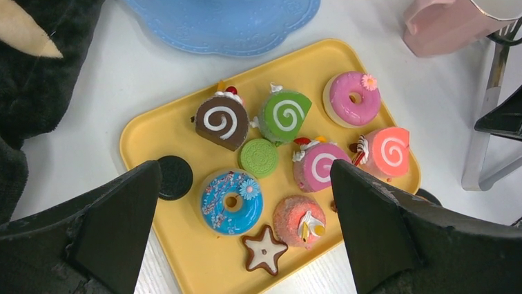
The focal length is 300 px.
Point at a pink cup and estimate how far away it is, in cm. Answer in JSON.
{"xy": [493, 3], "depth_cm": 34.5}
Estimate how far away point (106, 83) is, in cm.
33.2
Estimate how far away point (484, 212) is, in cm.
38.3
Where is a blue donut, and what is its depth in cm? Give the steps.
Location: (228, 218)
Edge pixels: (231, 171), (231, 234)
Span in the image = 234 - 171 = 63 px
True span ≈ 6.2 cm
Distance = focal length × true span / span in the image = 300 × 6.2 / 63 = 29.5 cm
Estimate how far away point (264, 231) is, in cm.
31.7
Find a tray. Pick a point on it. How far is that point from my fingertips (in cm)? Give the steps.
Where the fingertips would meet: pixel (245, 166), depth ≈ 14.9 cm
Tray: pixel (213, 14), depth ≈ 36.9 cm
Forward = object depth - fingertip depth = 36.9 - 14.9 = 22.0 cm
Right of the fingertips ≈ -4.3 cm
Down from the fingertips ≈ -16.1 cm
Total distance = √(forward² + right² + down²) = √(22.0² + (-4.3)² + (-16.1)²) = 27.6 cm
